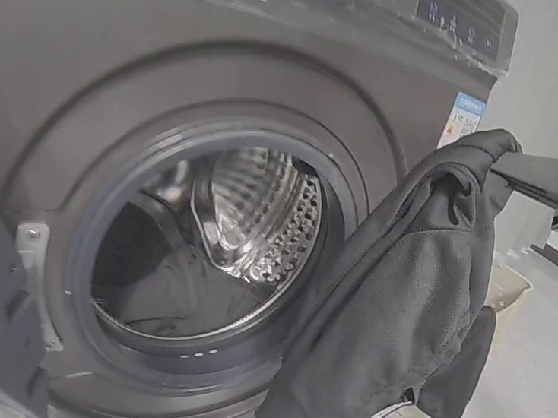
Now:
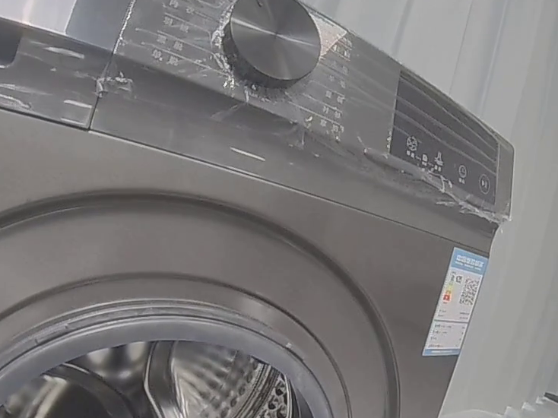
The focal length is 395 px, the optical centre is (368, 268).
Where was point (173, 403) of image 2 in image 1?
[212, 218]
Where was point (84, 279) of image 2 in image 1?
[194, 104]
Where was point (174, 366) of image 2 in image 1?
[214, 185]
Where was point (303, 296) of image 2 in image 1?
[343, 121]
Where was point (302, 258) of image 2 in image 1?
[345, 92]
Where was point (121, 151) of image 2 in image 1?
[227, 12]
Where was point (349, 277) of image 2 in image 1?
[377, 108]
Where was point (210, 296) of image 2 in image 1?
[279, 117]
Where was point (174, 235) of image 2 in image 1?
[258, 72]
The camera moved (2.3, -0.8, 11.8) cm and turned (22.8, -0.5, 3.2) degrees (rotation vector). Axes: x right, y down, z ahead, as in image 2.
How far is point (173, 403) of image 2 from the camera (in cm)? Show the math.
In image 1: (212, 218)
Lens distortion: too large to triangulate
Depth by eye ≈ 53.9 cm
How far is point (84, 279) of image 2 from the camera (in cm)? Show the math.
In image 1: (194, 104)
Lens distortion: too large to triangulate
Depth by eye ≈ 19.9 cm
